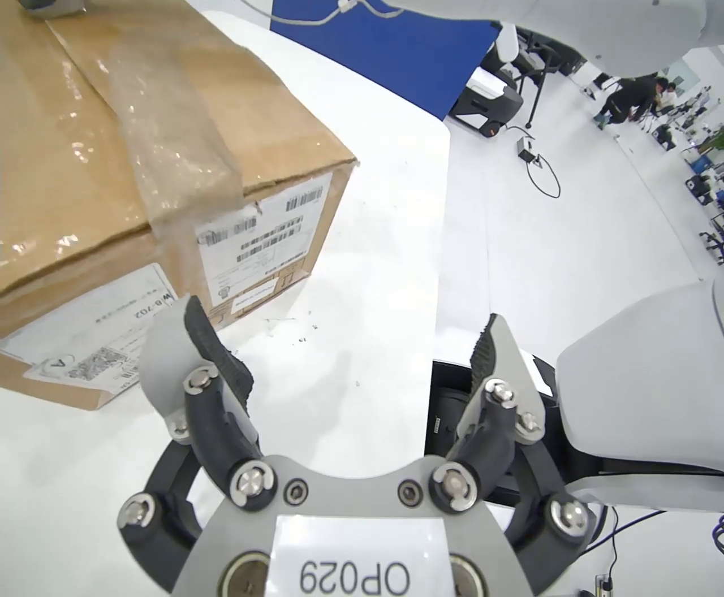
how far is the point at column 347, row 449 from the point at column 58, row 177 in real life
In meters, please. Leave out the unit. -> 0.283
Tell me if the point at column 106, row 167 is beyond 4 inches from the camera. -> yes
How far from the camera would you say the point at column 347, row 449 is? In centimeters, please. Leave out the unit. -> 26.5
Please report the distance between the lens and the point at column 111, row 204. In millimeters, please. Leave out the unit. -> 116
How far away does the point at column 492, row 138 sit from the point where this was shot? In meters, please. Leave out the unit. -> 2.278
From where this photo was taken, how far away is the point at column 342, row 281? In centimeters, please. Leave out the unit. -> 34.6
